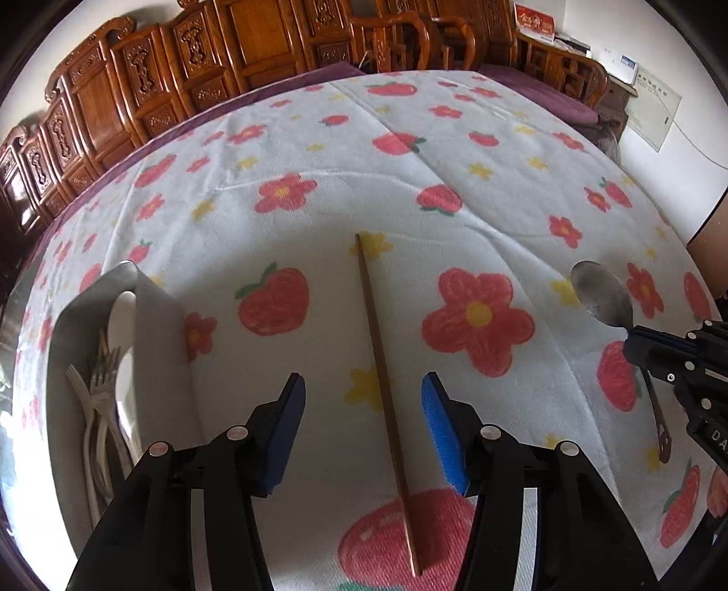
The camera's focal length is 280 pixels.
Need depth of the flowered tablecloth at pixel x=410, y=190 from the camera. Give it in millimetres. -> around 208 millimetres
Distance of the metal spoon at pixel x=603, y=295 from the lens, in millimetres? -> around 120 millimetres
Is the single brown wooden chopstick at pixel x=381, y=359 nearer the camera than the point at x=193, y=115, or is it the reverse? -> the single brown wooden chopstick at pixel x=381, y=359
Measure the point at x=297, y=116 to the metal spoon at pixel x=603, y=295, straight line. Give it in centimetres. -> around 38.4 centimetres
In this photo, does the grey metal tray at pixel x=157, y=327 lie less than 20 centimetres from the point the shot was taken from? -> yes
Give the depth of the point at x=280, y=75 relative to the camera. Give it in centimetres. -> around 73.1 centimetres
